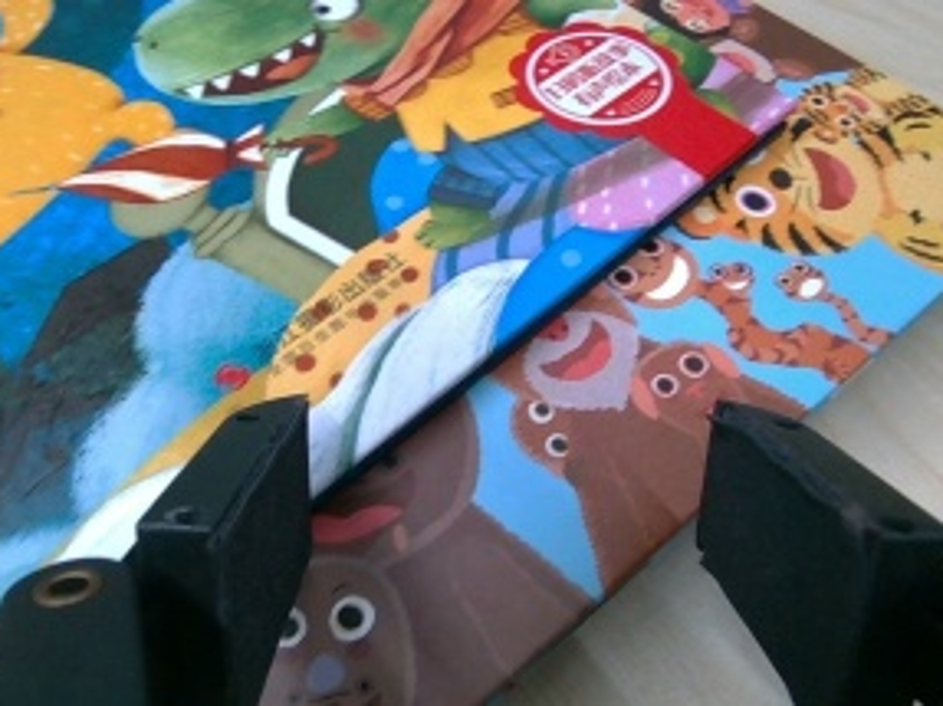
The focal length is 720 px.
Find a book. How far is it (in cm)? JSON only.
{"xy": [119, 218], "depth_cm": 12.2}
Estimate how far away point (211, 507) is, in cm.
6.6
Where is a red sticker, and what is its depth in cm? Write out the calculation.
Location: (599, 77)
Endpoints: (525, 55), (740, 125)
Size in the image = √((740 - 525)² + (125 - 55)²) = 226 px
True size ≈ 4.9 cm
Depth = focal length × true size / size in the image = 720 × 4.9 / 226 = 15.6 cm
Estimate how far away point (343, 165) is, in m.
0.132
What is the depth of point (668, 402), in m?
0.121
